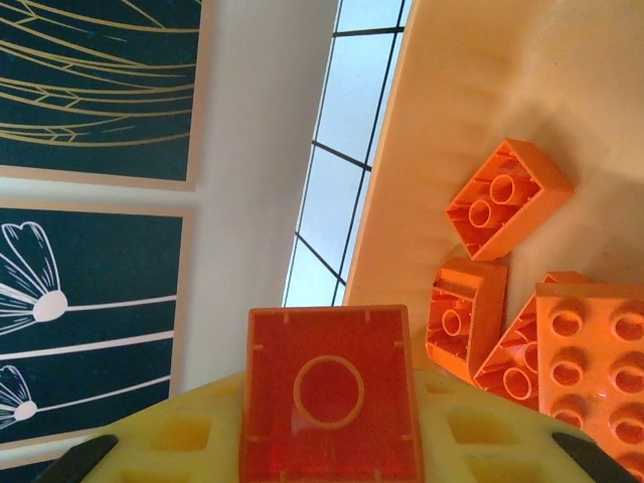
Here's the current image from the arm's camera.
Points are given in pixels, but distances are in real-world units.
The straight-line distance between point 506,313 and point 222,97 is 34.3 centimetres.
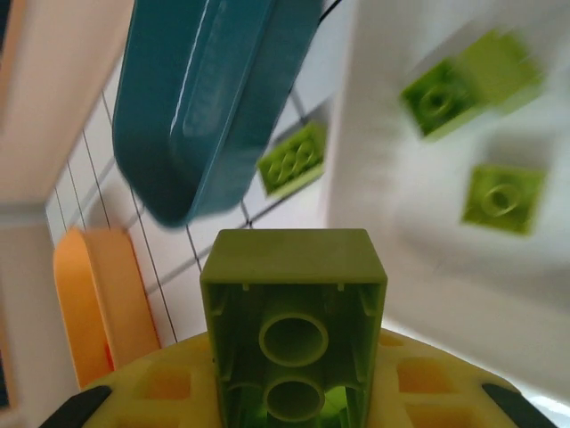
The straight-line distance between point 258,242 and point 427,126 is 15.7 centimetres.
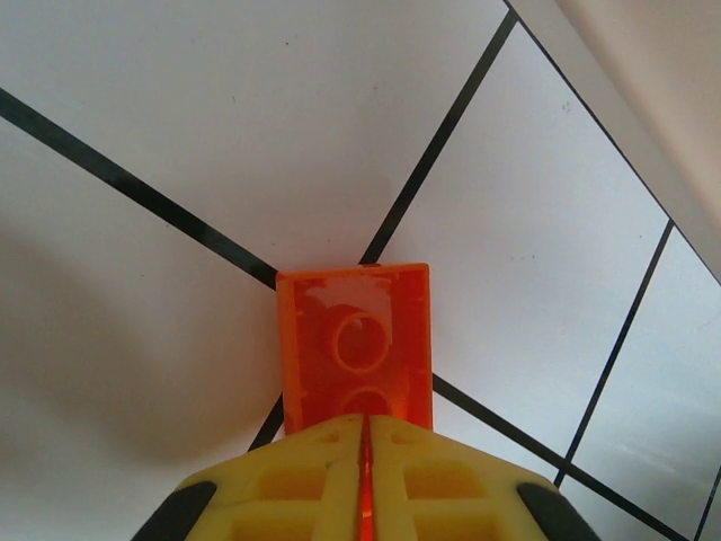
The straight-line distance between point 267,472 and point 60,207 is 5.8 centimetres.
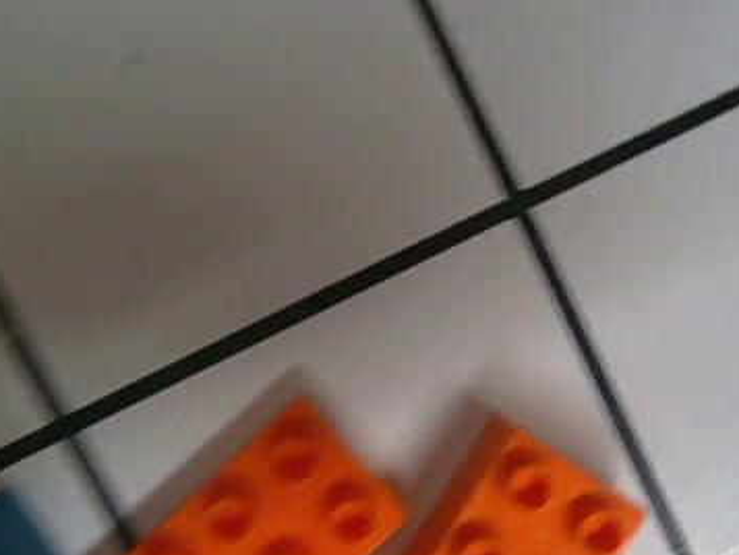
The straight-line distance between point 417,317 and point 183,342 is 4.6 centimetres.
